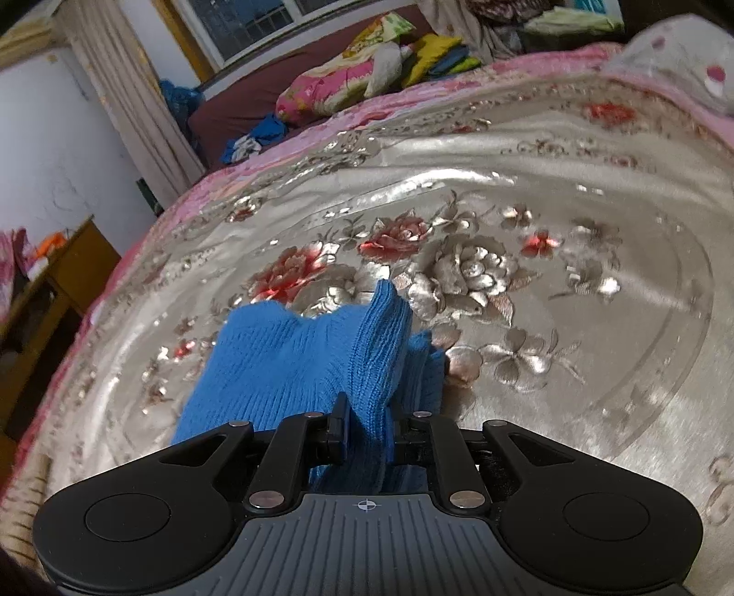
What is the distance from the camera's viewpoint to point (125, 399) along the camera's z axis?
0.351m

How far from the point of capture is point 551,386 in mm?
183

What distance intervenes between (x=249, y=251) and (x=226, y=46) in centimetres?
222.3

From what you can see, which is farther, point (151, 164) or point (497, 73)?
point (151, 164)

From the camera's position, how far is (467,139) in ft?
1.461

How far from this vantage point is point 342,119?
858mm

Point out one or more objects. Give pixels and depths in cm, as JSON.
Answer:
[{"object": "bed", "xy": [574, 320], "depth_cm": 20.6}]

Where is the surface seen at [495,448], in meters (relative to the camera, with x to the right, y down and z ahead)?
(0.031, 0.032, 0.075)

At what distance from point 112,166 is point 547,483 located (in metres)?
2.642

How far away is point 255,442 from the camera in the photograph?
8.0cm

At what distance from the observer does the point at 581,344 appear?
0.192 m

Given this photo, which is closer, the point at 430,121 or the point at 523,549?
the point at 523,549

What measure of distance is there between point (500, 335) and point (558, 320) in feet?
0.144

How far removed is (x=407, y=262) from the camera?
318 millimetres

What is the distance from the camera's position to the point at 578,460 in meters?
0.063

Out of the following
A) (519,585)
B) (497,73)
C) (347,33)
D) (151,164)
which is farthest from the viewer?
(151,164)

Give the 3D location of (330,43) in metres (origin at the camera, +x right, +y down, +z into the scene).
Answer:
(-0.206, -1.493, 1.438)

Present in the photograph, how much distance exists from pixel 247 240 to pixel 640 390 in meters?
0.529
